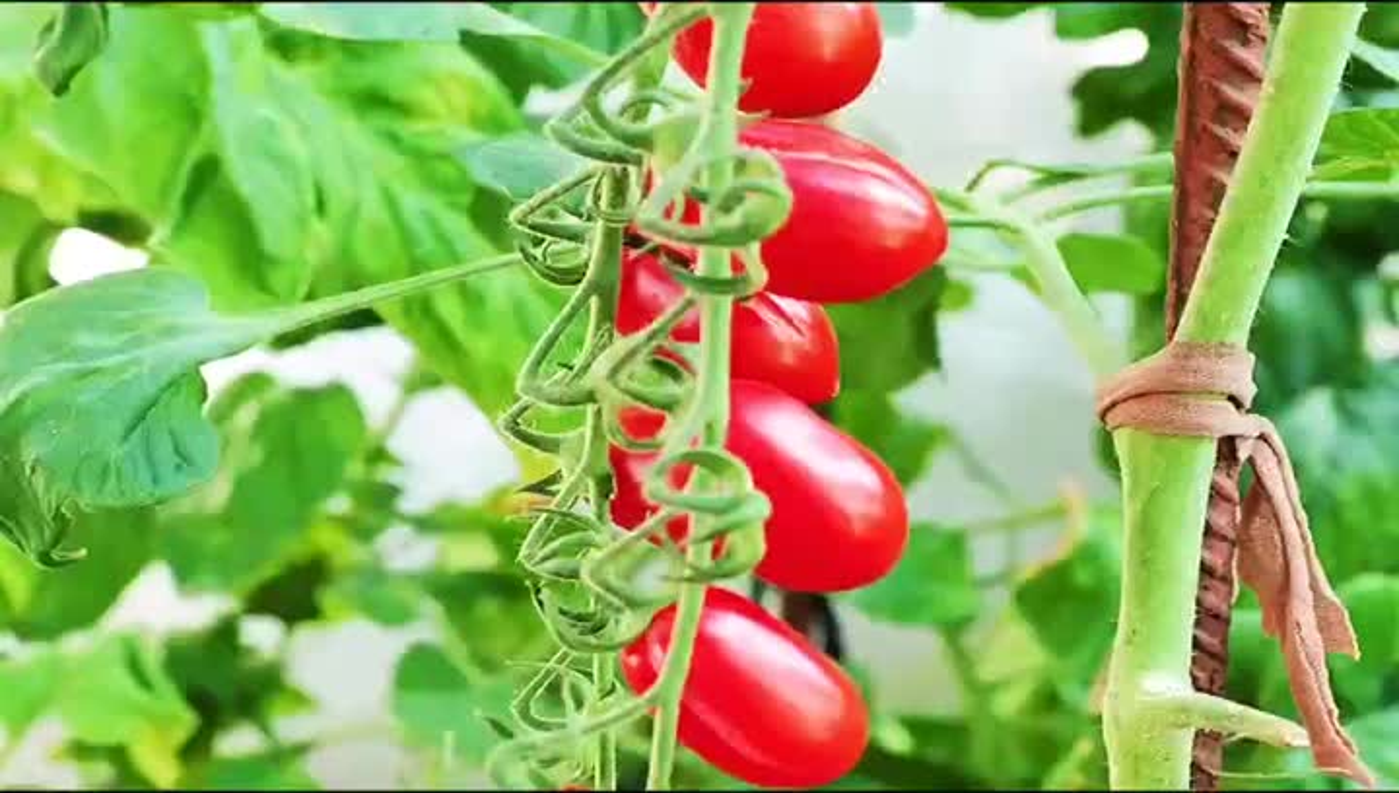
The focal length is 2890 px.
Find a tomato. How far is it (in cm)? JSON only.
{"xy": [842, 216], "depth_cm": 44.1}
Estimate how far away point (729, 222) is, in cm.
38.6
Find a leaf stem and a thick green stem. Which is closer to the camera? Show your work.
Leaf stem: at (385, 292), depth ≈ 56.1 cm
Thick green stem: at (591, 430), depth ≈ 42.5 cm
Compare the depths: 42.5 < 56.1
Closer to the camera: thick green stem
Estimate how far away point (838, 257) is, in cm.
44.4
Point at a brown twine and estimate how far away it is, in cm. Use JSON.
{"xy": [1262, 517], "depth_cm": 52.2}
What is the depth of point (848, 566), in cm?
45.1
